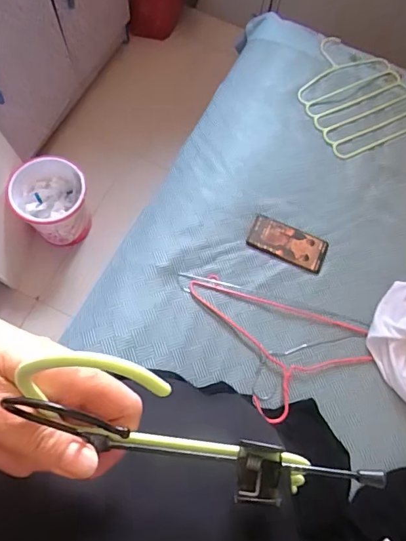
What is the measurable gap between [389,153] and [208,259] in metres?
0.496

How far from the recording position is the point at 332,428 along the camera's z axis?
0.770 m

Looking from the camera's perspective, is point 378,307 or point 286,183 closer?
point 378,307

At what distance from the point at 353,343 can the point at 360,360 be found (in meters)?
0.034

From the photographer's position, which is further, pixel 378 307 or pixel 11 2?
pixel 11 2

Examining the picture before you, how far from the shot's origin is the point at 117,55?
1.561 m

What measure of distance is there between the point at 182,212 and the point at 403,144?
54.3 cm

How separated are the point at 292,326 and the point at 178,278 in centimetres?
24.4

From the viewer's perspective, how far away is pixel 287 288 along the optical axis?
864mm

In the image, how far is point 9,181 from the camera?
1171mm

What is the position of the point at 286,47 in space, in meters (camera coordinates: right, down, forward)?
(0.207, -0.555, 1.055)

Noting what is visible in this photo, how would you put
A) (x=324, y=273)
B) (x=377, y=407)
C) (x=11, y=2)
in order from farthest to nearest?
(x=11, y=2) → (x=324, y=273) → (x=377, y=407)

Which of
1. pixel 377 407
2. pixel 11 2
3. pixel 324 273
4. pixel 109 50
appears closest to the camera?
pixel 377 407

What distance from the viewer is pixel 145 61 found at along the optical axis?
156.5 centimetres

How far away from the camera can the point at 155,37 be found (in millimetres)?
1620

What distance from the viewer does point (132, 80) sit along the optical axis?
155.7 centimetres

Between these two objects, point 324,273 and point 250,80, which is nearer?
point 324,273

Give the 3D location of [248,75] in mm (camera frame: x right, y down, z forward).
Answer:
(112, -483, 1051)

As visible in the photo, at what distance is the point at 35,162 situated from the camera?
1.212 meters

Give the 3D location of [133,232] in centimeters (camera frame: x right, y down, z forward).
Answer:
(-14.0, -7.7, 87.4)

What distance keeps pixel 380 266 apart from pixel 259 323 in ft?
0.933

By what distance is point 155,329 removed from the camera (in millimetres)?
808

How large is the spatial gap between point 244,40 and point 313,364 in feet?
2.793
